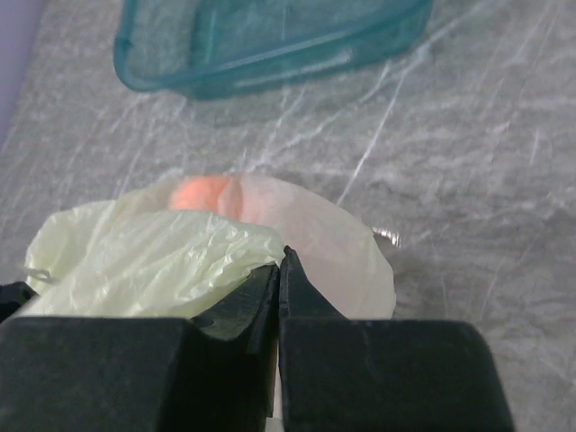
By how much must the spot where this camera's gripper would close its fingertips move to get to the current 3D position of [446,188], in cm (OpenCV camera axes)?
(13.1, -4.0, 14.2)

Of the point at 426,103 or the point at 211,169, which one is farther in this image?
the point at 211,169

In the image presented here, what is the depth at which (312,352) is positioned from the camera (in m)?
0.03

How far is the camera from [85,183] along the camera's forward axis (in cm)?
51.3

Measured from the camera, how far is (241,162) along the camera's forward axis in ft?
1.28

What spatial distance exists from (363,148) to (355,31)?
10.4 centimetres

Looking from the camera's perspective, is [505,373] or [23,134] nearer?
[505,373]

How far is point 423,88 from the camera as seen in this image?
0.32m

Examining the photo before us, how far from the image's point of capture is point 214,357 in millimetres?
45

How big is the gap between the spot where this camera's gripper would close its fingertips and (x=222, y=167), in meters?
0.27

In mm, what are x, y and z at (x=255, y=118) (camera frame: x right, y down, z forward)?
(-45, -108, 396)

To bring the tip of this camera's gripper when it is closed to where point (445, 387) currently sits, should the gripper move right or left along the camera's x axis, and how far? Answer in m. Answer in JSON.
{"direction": "right", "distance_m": 0.018}

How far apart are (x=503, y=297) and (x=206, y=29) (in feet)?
1.50

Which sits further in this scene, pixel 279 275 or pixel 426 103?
pixel 426 103

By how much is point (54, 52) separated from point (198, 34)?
0.36m

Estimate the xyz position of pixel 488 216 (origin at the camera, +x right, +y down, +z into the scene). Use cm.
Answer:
(15.0, 0.1, 27.3)

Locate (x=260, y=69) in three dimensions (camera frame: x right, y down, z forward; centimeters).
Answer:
(-3.6, -14.9, 36.3)

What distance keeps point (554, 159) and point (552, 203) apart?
34 mm

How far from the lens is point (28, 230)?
0.56m

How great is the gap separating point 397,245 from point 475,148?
101mm

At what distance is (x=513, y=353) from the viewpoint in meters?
0.25

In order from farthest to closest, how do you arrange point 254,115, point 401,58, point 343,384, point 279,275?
point 254,115, point 401,58, point 279,275, point 343,384

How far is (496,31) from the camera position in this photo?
0.983 ft

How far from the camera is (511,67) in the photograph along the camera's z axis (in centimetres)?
28.8

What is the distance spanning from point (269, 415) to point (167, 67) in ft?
1.65

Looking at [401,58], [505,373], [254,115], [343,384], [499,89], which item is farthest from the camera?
[254,115]

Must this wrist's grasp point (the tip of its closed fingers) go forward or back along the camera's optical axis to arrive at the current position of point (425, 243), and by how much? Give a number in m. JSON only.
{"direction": "forward", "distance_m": 0.140}
